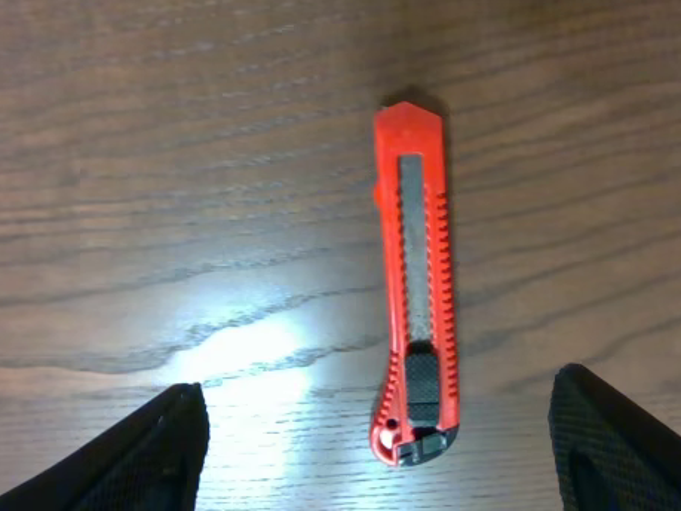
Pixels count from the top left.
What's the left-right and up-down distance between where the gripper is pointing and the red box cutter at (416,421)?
right 2.2 cm, down 7.6 cm
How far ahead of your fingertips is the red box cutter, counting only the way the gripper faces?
roughly 7.5 cm
